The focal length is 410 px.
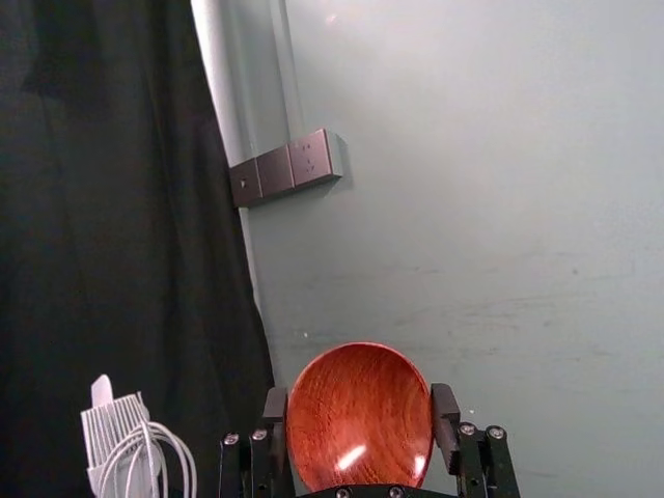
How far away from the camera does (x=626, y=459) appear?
0.55m

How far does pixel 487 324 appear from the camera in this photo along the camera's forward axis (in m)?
0.64

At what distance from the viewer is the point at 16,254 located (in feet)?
2.19

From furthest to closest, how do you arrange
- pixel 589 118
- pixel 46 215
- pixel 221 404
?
pixel 221 404 → pixel 46 215 → pixel 589 118

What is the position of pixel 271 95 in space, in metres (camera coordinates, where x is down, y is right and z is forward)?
(-0.323, -0.126, 0.855)

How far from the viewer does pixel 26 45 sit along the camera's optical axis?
0.70 meters

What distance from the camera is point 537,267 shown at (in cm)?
59.4

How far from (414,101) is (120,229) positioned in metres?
0.58

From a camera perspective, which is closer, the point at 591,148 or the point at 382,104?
the point at 591,148

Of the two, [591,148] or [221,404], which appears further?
[221,404]

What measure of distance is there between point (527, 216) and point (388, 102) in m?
0.30

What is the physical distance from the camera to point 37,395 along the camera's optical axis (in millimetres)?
675

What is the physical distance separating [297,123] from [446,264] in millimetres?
407

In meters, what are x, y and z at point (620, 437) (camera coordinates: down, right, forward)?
(0.254, 0.392, 0.549)

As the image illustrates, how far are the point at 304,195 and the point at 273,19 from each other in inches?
14.65

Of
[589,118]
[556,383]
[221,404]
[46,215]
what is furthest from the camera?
[221,404]

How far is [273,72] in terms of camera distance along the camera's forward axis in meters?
0.85

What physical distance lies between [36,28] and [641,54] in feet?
3.07

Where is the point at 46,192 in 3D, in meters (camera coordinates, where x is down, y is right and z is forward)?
(-0.099, -0.492, 0.698)

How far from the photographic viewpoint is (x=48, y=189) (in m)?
0.70

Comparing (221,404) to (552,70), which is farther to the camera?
(221,404)

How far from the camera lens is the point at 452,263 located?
26.16 inches

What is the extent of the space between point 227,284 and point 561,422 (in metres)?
0.65
